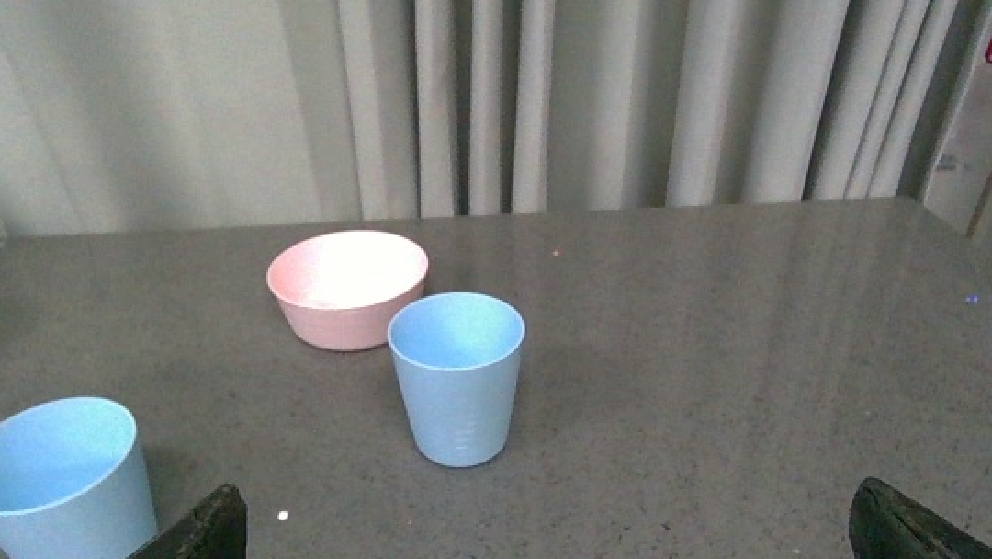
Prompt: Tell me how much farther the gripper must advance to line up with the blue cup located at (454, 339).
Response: around 12 in

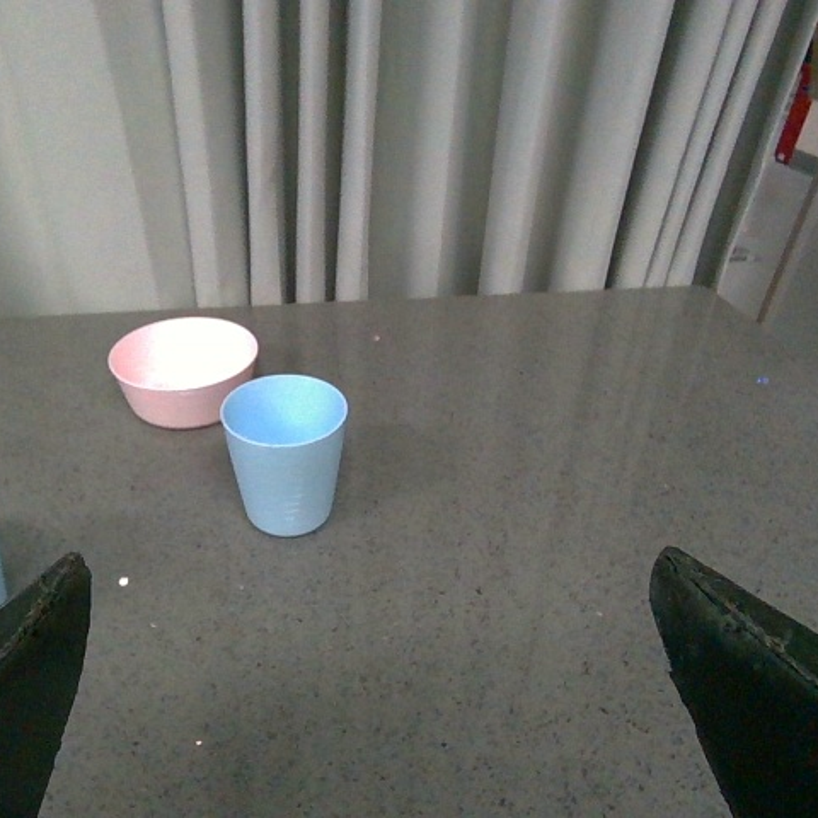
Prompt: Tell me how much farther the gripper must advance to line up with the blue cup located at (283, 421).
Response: around 12 in

